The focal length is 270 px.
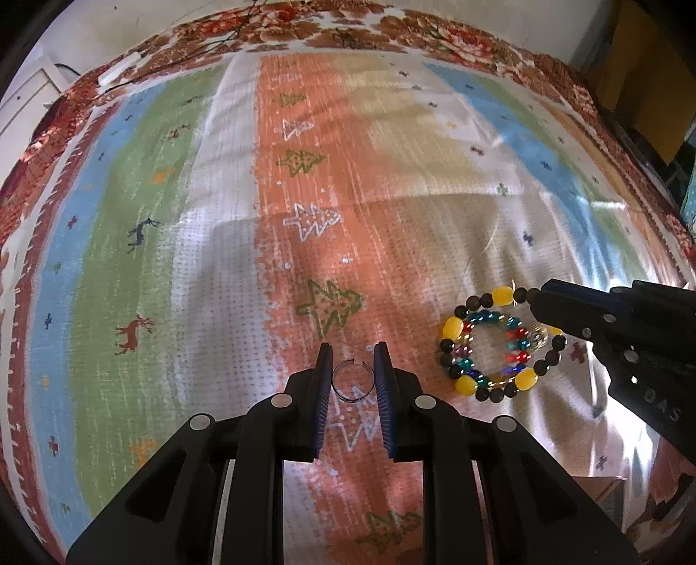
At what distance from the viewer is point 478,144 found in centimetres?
26.2

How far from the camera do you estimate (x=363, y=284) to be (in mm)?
174

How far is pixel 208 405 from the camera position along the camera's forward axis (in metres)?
0.126

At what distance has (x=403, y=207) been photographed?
204mm

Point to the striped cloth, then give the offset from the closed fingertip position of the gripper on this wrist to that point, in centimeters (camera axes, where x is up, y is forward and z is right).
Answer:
(217, 243), offset (6.6, 4.1, -9.6)

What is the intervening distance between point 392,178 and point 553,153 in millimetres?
335

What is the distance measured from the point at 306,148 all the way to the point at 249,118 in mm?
95

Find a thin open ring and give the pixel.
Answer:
[352,379]

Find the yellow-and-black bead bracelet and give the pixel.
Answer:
[500,343]

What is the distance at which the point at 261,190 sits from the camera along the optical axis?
19.8 cm

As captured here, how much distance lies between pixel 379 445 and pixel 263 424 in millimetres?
91

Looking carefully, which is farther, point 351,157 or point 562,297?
point 351,157

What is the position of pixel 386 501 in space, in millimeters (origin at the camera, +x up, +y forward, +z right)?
(-123, 116, 19)

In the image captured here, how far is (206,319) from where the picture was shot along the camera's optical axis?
147mm

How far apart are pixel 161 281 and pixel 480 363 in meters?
0.226

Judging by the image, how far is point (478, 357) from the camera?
0.161m

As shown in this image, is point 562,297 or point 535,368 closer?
point 562,297

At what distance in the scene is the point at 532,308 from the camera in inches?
4.74

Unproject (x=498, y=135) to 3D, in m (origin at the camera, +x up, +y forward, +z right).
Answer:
(0.209, 0.284, 0.200)

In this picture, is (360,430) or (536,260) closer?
(360,430)
